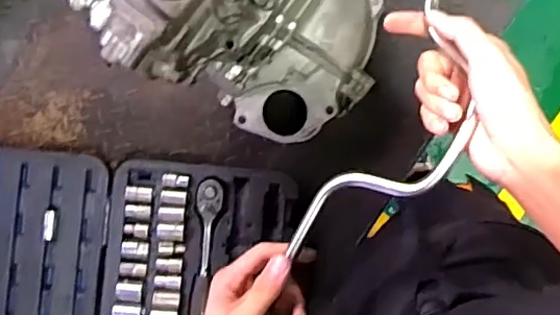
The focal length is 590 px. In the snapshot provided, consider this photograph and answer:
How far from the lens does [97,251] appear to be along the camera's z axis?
2.909ft

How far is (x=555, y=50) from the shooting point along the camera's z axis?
1.469m

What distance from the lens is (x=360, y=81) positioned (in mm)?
804

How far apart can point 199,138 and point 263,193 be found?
0.135 metres

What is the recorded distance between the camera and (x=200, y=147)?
904 millimetres

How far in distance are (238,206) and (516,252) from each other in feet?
1.411

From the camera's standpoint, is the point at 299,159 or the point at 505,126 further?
the point at 299,159

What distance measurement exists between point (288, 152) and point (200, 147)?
0.434ft

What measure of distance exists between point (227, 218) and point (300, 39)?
0.966 ft

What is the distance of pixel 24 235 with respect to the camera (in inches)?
35.72

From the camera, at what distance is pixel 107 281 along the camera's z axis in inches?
34.57

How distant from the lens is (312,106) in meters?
0.803

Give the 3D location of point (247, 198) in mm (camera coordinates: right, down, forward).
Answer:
(-44, 58, 869)

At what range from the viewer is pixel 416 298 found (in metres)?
0.542

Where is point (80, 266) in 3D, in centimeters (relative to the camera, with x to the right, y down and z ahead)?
(-28.9, 15.8, 90.6)

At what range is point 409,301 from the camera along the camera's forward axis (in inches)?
21.39

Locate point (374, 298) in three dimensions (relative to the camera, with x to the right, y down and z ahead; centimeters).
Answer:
(9.2, 13.3, 56.5)

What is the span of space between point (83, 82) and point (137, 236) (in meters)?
0.245

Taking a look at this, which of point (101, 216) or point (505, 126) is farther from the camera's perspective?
point (101, 216)

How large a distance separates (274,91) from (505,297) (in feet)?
1.409
